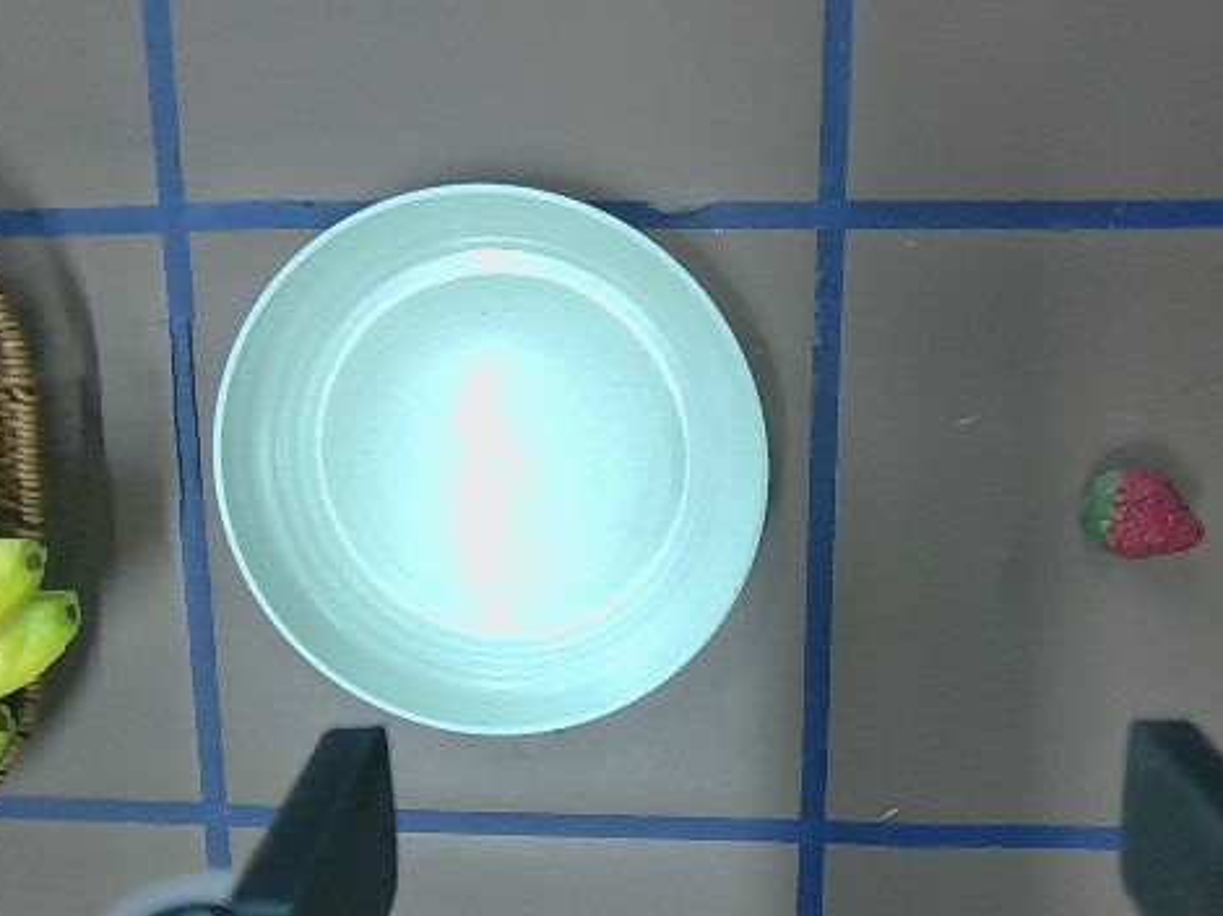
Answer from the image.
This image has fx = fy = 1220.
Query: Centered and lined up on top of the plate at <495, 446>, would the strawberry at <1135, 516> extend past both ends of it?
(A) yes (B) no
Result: (B)
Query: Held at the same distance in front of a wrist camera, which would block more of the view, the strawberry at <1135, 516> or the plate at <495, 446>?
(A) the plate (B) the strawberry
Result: (A)
